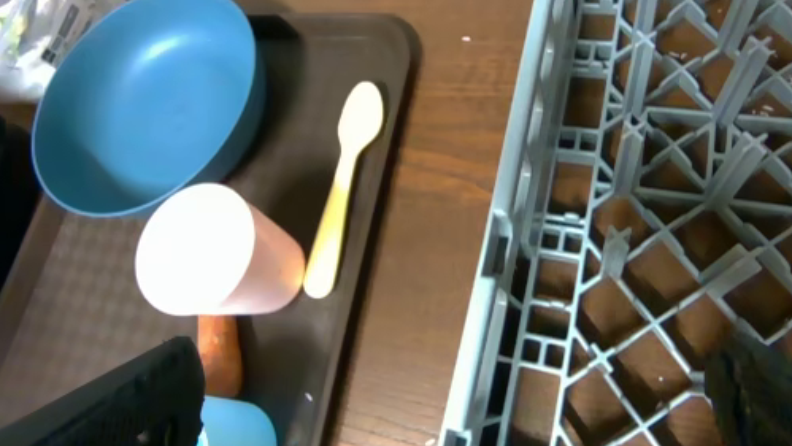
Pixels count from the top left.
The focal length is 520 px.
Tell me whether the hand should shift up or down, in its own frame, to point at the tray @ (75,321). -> down
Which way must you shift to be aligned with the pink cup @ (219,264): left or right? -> left
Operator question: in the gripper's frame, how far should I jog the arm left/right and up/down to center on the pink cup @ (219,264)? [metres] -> left by 0.126 m / down by 0.084 m
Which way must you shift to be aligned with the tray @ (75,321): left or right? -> left
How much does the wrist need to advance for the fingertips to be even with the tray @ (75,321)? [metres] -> 0.243 m
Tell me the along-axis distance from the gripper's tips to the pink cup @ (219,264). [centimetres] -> 17.0 cm
